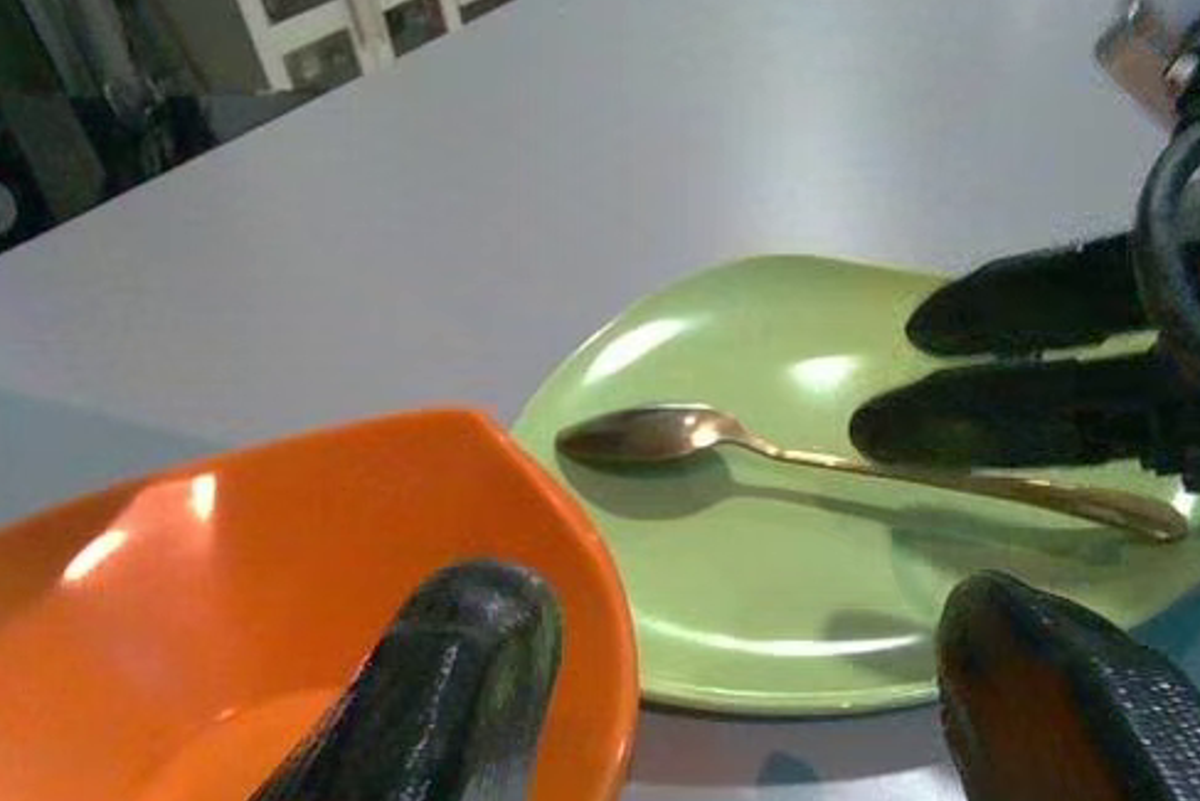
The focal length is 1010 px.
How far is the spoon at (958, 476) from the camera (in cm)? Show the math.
Real size ≈ 17.4 cm
Edges: (573, 423), (1171, 506)
Apparent size = √((1171 − 573)² + (506 − 423)²) = 604 px
Depth = focal length × real size ÷ apparent size = 1010 × 17.4 ÷ 604 = 29.1 cm
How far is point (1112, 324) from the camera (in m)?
0.233
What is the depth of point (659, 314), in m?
0.379
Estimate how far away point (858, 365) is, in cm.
33.7
